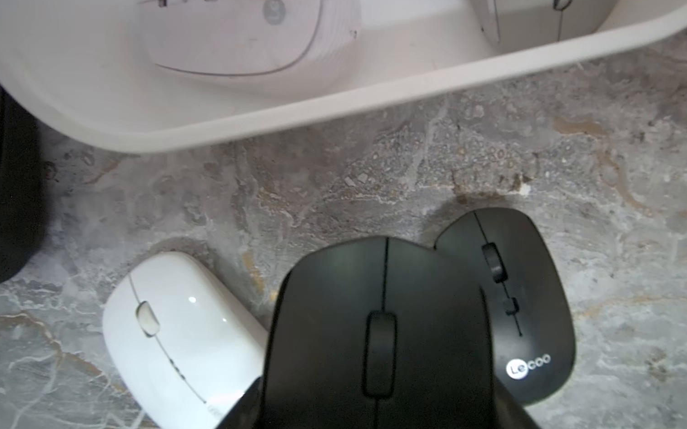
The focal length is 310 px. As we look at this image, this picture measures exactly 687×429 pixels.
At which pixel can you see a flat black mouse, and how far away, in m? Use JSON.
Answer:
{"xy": [525, 310], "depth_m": 0.134}

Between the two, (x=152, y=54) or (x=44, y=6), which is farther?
(x=152, y=54)

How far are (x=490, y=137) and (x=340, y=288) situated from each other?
0.387ft

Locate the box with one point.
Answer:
(275, 115)

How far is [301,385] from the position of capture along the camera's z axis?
0.074m

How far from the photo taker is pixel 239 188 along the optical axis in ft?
0.535

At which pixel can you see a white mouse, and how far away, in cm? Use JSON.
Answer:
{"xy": [180, 332], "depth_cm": 14.9}

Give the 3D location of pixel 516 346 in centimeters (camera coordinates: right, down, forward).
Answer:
(8.0, 5.7, 13.3)

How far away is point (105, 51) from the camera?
0.140m

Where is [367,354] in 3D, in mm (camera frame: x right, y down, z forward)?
(6, 31, 73)

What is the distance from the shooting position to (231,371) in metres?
0.150

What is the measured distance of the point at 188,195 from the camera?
166 millimetres

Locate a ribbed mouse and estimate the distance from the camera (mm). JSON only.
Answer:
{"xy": [236, 12], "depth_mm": 125}

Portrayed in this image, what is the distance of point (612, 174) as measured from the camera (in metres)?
0.147

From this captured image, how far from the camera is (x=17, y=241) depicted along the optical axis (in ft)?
0.530

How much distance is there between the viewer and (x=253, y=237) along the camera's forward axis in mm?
166

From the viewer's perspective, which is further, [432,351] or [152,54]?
[152,54]

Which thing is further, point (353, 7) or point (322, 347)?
point (353, 7)

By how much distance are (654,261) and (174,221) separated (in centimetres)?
25.8

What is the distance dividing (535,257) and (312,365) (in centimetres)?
11.8

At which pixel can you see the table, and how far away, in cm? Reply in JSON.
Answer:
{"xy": [652, 215], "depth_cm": 14.8}

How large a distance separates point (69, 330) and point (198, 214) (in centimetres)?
9.3
